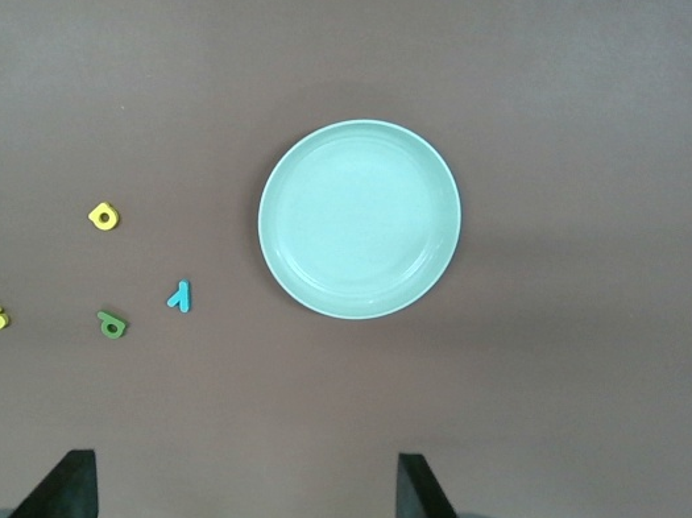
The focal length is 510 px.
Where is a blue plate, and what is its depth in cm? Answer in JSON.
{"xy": [359, 211], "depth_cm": 51.9}
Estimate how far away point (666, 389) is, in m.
0.577
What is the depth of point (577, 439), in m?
0.598
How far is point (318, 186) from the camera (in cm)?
51.1
